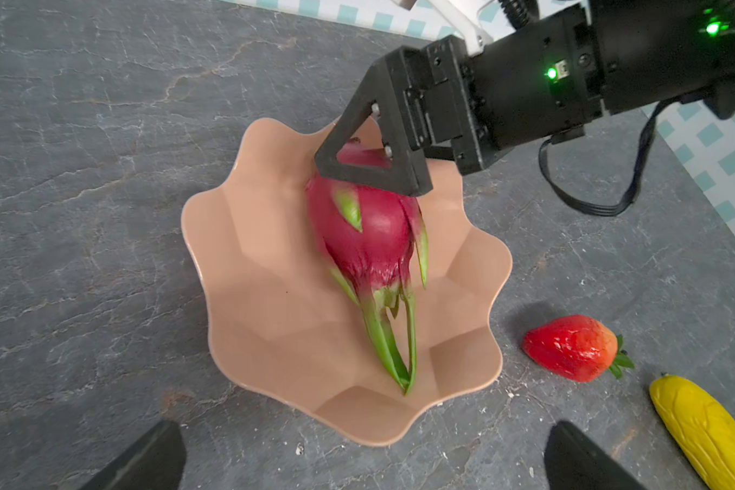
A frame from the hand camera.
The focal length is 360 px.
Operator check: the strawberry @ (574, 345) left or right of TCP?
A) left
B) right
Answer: B)
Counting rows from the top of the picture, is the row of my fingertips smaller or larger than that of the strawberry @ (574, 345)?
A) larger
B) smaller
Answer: A)
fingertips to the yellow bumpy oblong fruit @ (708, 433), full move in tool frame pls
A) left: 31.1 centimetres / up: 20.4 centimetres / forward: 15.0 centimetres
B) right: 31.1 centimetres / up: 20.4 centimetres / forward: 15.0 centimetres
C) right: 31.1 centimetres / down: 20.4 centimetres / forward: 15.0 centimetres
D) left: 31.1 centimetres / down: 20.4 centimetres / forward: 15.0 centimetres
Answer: C)
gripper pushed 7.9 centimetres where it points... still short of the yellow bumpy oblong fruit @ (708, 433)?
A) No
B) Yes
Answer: B)
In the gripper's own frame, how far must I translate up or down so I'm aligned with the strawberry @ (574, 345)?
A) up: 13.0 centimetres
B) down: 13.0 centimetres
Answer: B)
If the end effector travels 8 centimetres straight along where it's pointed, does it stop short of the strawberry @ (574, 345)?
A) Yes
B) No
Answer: A)
